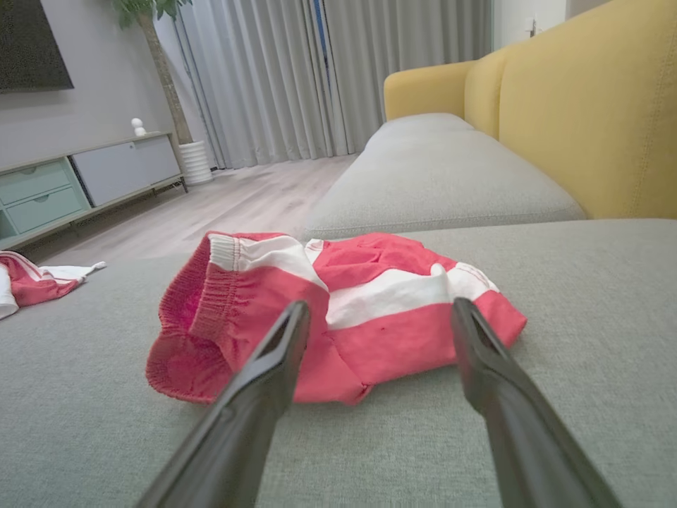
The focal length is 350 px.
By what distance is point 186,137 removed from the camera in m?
3.448

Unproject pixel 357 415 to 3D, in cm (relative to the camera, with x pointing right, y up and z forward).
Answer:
(1.1, -9.9, 20.6)

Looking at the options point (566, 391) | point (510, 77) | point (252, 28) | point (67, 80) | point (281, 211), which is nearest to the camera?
point (566, 391)

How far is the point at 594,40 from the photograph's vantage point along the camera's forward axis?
617 mm

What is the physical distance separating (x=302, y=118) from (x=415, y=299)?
386.2 cm

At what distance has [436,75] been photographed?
2.561 metres

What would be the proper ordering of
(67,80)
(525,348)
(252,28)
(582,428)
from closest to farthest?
(582,428)
(525,348)
(67,80)
(252,28)

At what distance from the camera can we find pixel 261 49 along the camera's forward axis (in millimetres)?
3632

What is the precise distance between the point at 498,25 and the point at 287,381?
3.516 m

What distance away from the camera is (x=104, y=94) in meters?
2.862

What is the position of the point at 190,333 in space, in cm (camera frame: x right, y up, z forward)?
(-9.4, -5.1, 22.6)

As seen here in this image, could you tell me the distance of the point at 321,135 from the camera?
3826 millimetres

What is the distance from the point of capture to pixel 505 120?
4.404 feet

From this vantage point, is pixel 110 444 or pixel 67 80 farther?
pixel 67 80

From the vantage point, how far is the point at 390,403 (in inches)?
8.19

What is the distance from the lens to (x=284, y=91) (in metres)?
3.730

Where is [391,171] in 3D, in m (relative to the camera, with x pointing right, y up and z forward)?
(0.133, 0.204, 0.873)

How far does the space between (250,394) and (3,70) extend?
9.700 ft

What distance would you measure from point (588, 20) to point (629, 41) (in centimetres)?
24.3

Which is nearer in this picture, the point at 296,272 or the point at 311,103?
the point at 296,272

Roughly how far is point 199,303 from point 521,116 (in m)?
1.215

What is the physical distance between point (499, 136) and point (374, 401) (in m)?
1.528

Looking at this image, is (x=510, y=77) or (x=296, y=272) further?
(x=510, y=77)
